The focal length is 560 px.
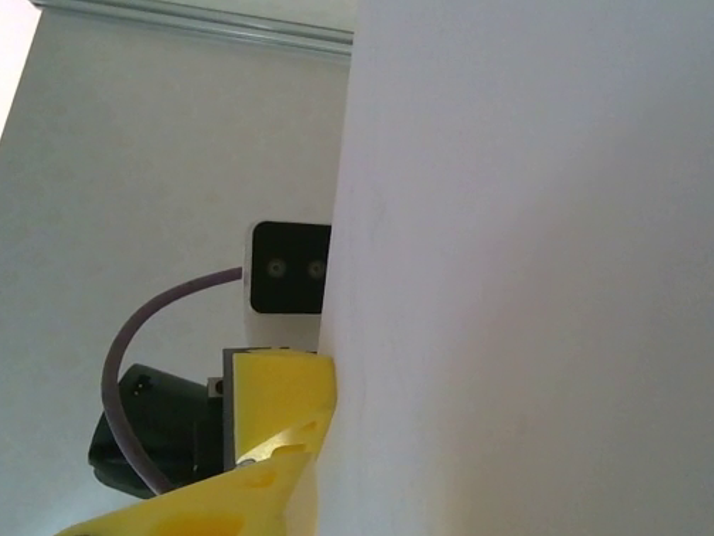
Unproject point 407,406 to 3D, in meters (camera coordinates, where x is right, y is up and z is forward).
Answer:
(0.009, -0.026, 0.104)

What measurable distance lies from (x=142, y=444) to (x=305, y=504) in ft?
0.716

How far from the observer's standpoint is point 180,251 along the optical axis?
2.658 ft

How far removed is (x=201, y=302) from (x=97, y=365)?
0.159 metres

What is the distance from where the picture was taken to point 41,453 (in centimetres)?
74.2

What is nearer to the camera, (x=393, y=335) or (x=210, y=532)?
(x=210, y=532)

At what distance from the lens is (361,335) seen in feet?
0.457

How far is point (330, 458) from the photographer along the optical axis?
0.151 meters

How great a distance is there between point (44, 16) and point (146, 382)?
78.7 cm

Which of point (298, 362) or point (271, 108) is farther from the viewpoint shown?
point (271, 108)

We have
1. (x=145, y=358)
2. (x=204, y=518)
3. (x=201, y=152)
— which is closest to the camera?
(x=204, y=518)

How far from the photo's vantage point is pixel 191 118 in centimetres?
85.0

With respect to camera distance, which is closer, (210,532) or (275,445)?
(210,532)

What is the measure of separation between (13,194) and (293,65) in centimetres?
44.5

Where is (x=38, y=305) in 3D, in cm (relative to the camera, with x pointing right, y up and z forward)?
(-42.9, -5.1, 77.4)

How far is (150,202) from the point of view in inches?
32.17

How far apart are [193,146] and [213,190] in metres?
0.074

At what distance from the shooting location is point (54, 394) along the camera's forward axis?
29.77 inches

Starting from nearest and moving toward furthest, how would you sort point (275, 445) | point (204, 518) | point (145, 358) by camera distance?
point (204, 518)
point (275, 445)
point (145, 358)

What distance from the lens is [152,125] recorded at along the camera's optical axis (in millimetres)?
838

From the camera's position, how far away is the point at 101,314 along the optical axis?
0.781m

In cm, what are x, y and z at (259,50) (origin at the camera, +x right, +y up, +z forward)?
(-15.2, 34.2, 88.2)

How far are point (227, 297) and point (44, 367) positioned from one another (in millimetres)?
254
